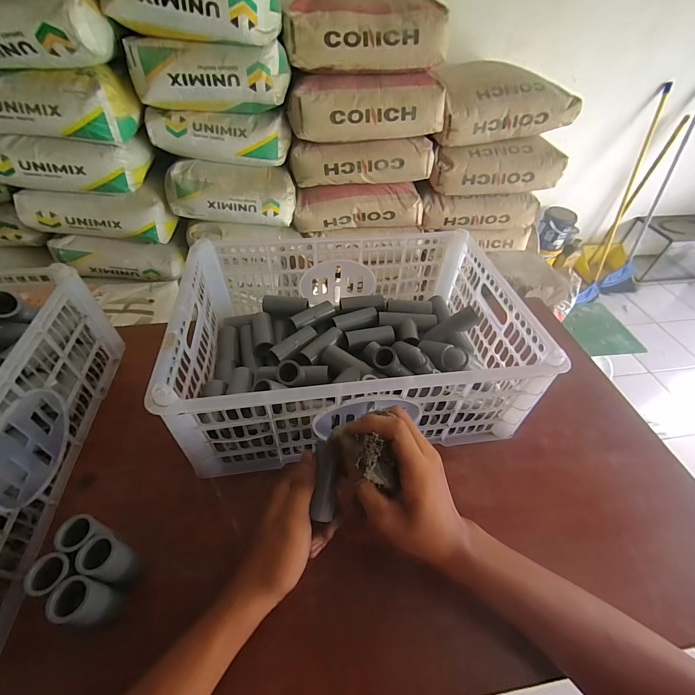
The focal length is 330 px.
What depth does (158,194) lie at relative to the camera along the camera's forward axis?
92.9cm

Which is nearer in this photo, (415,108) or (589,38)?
(415,108)

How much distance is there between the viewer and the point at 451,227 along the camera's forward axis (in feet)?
3.734

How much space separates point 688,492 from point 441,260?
427 millimetres

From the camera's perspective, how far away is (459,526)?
29.1cm

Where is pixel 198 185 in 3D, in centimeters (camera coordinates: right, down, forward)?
(-40.3, -43.7, 90.3)

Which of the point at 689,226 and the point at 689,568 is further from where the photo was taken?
the point at 689,226

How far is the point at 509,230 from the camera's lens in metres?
1.180

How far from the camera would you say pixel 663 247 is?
70.88 inches

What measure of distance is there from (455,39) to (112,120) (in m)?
1.248

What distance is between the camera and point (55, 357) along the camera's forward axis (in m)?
0.385

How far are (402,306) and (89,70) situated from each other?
0.876 meters

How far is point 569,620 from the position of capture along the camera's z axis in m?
0.264

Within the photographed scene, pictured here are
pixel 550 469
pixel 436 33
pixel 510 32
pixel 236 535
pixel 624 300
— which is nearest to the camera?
pixel 236 535

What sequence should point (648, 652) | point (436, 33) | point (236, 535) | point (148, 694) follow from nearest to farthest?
point (148, 694) < point (648, 652) < point (236, 535) < point (436, 33)

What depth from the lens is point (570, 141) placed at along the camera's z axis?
1592 millimetres

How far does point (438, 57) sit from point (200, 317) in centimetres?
91.2

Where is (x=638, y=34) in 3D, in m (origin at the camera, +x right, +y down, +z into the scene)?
(1.157, -1.243, 1.333)

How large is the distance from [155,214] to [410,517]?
3.307 ft

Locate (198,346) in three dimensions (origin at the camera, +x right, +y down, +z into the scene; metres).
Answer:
(-0.177, -0.001, 0.398)

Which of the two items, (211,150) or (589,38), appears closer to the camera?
(211,150)

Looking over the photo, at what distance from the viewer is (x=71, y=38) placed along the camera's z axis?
657 millimetres

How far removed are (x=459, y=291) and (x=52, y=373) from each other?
0.546 m
